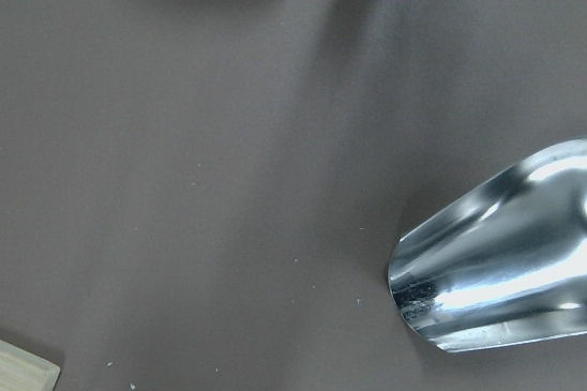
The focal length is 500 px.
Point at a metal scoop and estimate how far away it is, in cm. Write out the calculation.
Pixel: (505, 268)
Endpoints: (493, 177), (516, 343)
Apparent size = √((516 - 493)² + (343 - 177)²) = 168 px
True size ≈ 9.3 cm
Depth = focal length × true size / apparent size = 500 × 9.3 / 168 = 27.7 cm
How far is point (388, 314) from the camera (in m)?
0.290
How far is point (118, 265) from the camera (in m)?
0.303
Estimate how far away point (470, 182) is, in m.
0.292
